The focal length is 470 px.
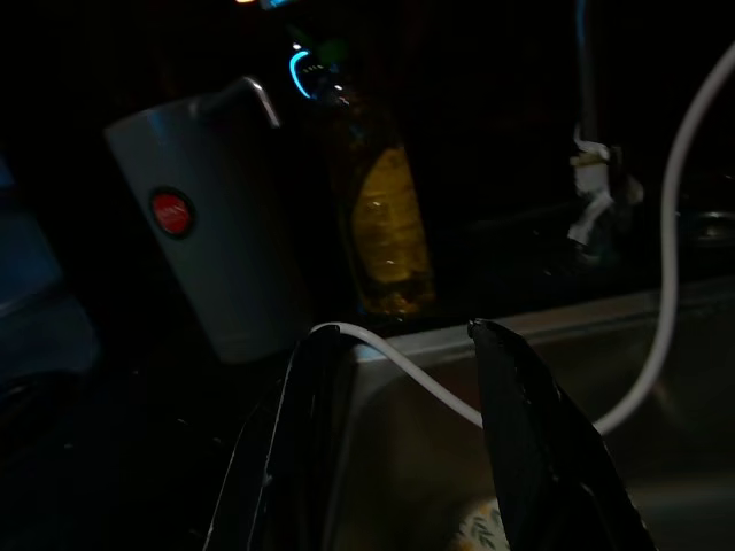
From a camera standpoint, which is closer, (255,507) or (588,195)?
(255,507)

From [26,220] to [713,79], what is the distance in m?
0.61

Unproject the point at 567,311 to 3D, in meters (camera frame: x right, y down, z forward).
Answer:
(0.179, 0.038, 0.423)

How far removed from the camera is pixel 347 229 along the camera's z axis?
469mm

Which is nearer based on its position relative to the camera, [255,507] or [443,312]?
[255,507]

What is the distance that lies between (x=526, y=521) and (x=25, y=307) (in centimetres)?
51.5

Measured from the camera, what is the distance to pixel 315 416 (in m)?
0.08

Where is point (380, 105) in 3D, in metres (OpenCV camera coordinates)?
(0.009, -0.146, 0.410)

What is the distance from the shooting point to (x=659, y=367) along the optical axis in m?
0.39

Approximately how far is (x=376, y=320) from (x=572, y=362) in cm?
18.9

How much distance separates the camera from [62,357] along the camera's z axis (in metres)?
0.50

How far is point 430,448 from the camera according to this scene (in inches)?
16.66

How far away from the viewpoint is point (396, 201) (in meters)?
0.44

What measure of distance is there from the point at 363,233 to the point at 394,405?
0.553ft

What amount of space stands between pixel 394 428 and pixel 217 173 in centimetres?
26.5

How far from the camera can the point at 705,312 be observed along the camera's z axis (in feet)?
1.28

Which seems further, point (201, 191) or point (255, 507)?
point (201, 191)

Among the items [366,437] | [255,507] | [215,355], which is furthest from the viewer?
[215,355]

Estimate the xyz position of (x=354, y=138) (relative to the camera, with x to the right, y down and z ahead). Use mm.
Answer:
(-15, -119, 420)

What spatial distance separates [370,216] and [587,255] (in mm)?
214

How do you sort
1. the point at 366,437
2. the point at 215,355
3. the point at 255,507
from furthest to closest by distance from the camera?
the point at 215,355 → the point at 366,437 → the point at 255,507

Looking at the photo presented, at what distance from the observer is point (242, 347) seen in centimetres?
43.6

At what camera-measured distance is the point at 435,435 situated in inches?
16.63
